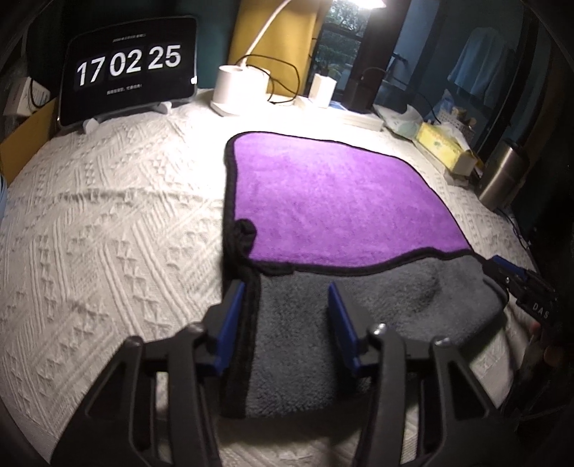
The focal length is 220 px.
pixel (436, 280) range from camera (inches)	5.5
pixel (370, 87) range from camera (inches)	13.7
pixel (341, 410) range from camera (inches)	3.2
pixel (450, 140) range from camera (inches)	12.6
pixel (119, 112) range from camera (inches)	9.2
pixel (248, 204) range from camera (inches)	6.8
